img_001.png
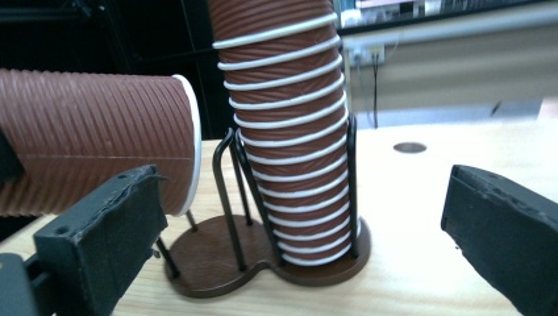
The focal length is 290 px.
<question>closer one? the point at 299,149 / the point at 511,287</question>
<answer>In this photo, of the point at 299,149 and the point at 511,287, the one closer to the camera is the point at 511,287.</answer>
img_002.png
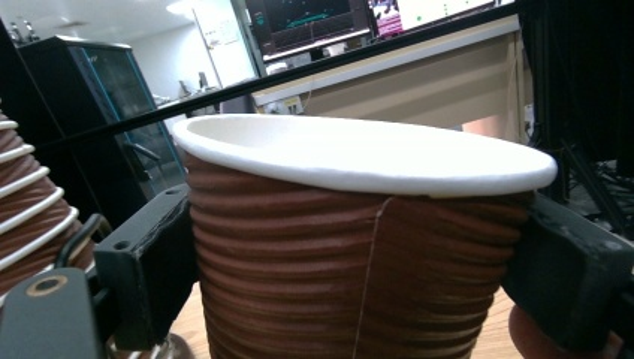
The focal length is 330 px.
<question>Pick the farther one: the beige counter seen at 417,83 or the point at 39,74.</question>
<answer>Comparing how far the beige counter seen at 417,83 and the point at 39,74 are from the camera, the farther is the beige counter seen at 417,83.</answer>
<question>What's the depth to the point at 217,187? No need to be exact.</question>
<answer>The image puts the point at 217,187 at a depth of 6 cm.</answer>
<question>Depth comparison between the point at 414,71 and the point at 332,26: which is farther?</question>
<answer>Of the point at 414,71 and the point at 332,26, the more remote from the camera is the point at 332,26.</answer>
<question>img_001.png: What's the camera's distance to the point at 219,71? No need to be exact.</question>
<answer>Looking through the camera, the point at 219,71 is about 145 cm away.</answer>
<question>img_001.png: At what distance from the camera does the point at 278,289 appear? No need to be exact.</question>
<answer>The depth of the point at 278,289 is 25 cm.</answer>
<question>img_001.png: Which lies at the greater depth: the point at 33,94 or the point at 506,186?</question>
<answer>When the point at 33,94 and the point at 506,186 are compared by camera distance, the farther is the point at 33,94.</answer>
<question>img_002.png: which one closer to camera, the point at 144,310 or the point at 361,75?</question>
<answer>Of the point at 144,310 and the point at 361,75, the lower depth value goes to the point at 144,310.</answer>
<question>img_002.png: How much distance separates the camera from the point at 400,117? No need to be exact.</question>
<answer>From where the picture was taken, the point at 400,117 is about 153 cm away.</answer>
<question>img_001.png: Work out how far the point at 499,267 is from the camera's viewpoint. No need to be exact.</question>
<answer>The point at 499,267 has a depth from the camera of 7 cm.</answer>
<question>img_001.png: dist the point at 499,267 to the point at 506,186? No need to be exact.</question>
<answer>The distance from the point at 499,267 to the point at 506,186 is 2 cm.</answer>
